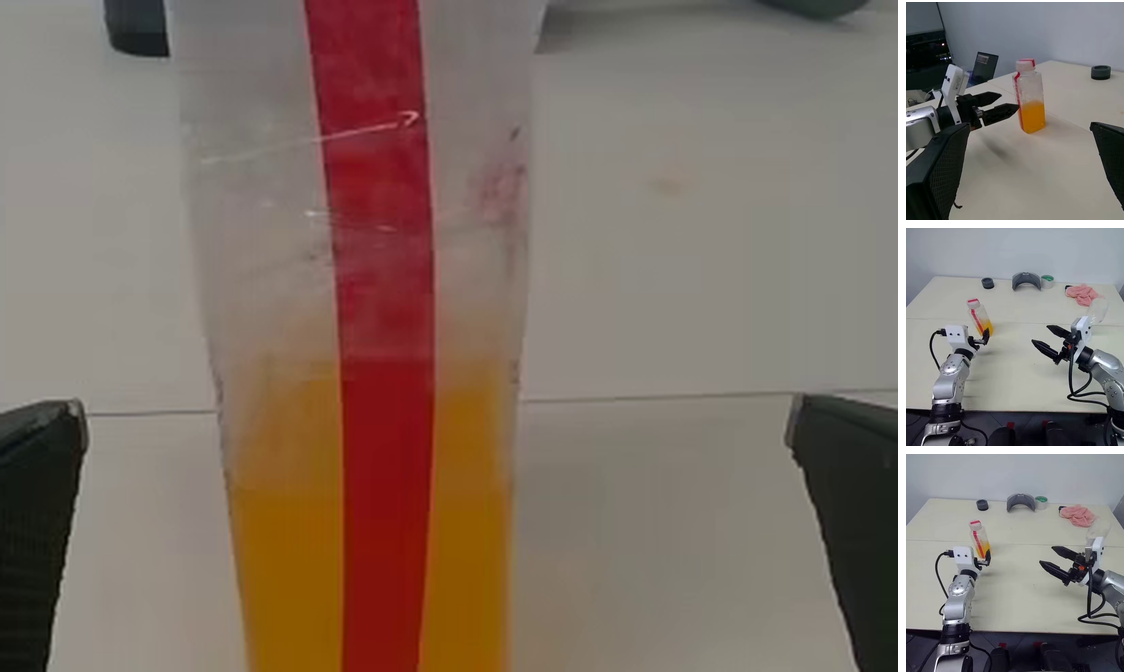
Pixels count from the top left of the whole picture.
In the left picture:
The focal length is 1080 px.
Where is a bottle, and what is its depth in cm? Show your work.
Location: (358, 232)
Edges: (189, 226), (529, 226)
Size in the image = 529 − 189 = 340 px
Real size ≈ 4.1 cm
Distance = focal length × real size ÷ size in the image = 1080 × 4.1 ÷ 340 = 13.0 cm
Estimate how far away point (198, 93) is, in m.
0.12
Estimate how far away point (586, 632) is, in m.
0.20
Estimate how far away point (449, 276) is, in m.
0.13
